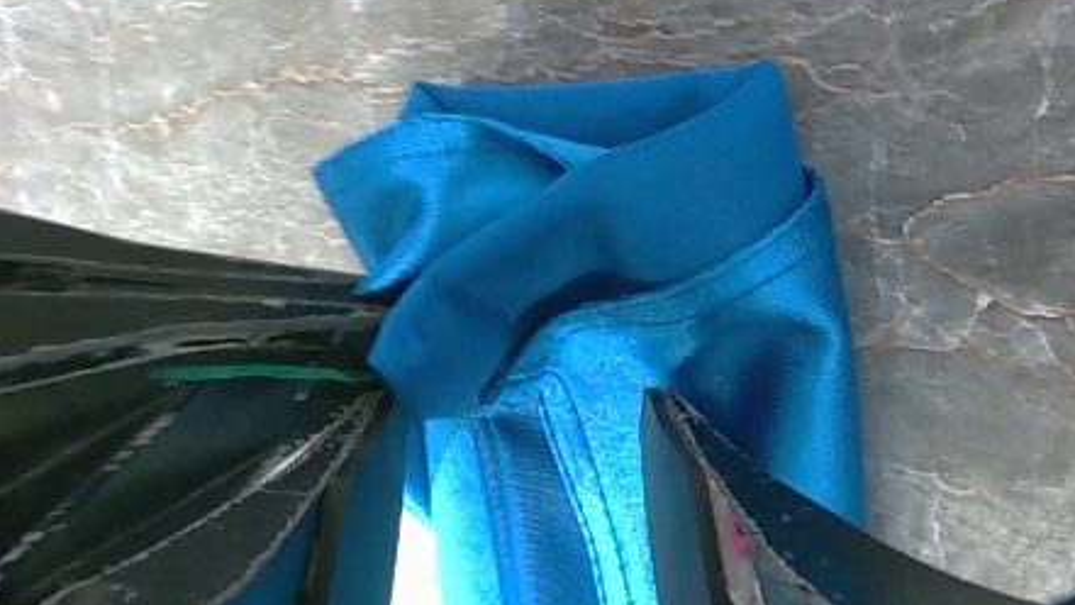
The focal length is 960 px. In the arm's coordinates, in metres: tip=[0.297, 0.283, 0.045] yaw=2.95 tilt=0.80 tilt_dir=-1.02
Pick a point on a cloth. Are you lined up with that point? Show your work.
Cloth: pixel (583, 247)
Going straight down, the gripper lands at: (555, 392)
Offset right in the picture: about 0.008 m
Offset up in the picture: about 0.027 m
Picture right, in the arm's axes = (cos(yaw), sin(yaw)) = (cos(2.95), sin(2.95)) = (-0.982, 0.190)
Picture up, in the arm's axes = (-sin(yaw), cos(yaw)) = (-0.190, -0.982)
Move = offset right * picture right + offset up * picture up = 0.008 * (-0.982, 0.190) + 0.027 * (-0.190, -0.982) = (-0.013, -0.025) m
Target = tip + move = (0.297, 0.283) + (-0.013, -0.025) = (0.284, 0.258) m
Distance to move = sqrt((-0.013)^2 + (-0.025)^2) = 0.028 m
Lined up (within 0.02 m)? 0.028 >= 0.02, so no
